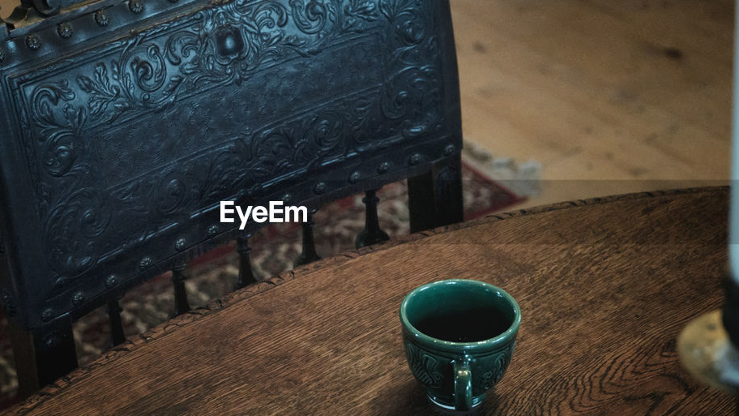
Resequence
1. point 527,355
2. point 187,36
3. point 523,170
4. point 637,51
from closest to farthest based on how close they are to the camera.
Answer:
1. point 527,355
2. point 187,36
3. point 523,170
4. point 637,51

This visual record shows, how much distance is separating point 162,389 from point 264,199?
13.0 inches

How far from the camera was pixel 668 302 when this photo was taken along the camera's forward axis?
871 mm

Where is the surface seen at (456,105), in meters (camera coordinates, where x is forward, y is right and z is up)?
(1.19, 0.10, 0.12)

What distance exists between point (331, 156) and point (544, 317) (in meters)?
0.35

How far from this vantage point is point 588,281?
2.95ft

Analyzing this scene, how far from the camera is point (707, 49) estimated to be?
297 cm

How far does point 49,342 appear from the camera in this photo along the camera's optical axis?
0.99 metres

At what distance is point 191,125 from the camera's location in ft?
3.34

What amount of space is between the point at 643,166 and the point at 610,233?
154 centimetres

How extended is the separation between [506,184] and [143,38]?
1.54m

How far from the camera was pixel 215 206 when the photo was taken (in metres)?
1.06

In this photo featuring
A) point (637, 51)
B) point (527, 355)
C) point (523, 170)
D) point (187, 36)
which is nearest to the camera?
point (527, 355)

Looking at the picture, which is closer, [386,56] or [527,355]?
[527,355]

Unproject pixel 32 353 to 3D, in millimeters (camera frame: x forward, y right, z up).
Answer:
(980, -312, -135)

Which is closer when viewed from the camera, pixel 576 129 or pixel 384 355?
pixel 384 355

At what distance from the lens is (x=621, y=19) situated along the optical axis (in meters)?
3.16

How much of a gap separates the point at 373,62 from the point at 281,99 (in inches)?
4.4

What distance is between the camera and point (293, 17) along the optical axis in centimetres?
105

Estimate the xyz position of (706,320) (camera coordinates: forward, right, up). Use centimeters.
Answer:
(38, 12, -4)

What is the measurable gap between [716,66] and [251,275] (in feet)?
6.88

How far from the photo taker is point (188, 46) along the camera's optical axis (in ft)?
3.27
